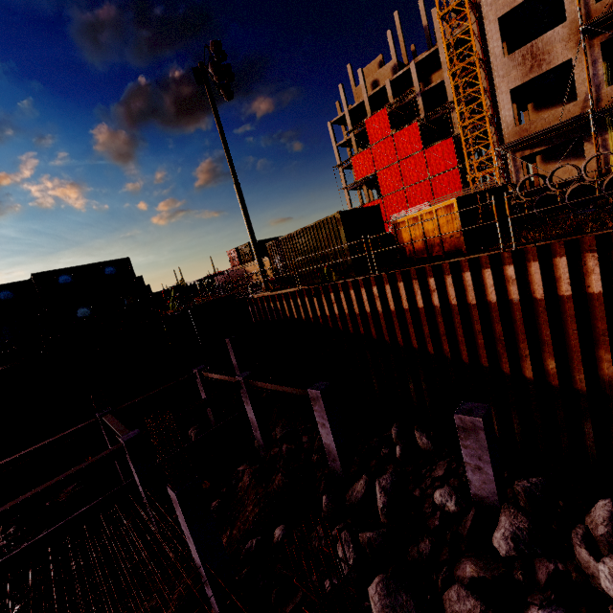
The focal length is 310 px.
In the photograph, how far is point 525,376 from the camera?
8.14 metres

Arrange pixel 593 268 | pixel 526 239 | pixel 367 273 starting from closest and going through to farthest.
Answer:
pixel 593 268 → pixel 526 239 → pixel 367 273

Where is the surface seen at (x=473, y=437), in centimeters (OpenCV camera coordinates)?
(378, 296, 693)

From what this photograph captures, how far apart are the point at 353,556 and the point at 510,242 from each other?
31.1 ft

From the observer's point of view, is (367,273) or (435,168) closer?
(367,273)

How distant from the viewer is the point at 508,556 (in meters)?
6.08

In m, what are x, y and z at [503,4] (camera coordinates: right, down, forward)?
(11.36, -17.44, 17.69)

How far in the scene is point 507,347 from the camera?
8.20 meters

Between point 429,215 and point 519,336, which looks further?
point 429,215

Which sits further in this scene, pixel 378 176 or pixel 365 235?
pixel 378 176

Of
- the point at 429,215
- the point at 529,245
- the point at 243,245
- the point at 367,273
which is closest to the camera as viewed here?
the point at 529,245

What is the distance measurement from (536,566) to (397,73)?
183 feet

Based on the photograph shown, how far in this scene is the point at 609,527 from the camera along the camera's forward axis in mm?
5605

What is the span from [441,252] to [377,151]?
147ft

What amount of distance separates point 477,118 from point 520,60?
12.4 meters

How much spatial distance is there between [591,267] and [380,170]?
155 ft

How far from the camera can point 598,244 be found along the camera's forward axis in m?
6.41

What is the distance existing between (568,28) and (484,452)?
74.2 feet

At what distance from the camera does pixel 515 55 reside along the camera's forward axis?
18.0 m

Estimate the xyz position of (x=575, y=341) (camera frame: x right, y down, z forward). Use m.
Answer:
(6.24, 0.81, 7.12)

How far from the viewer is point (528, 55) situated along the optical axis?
17594 mm

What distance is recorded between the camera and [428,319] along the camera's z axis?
9.53 metres

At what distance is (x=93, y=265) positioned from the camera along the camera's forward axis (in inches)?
898
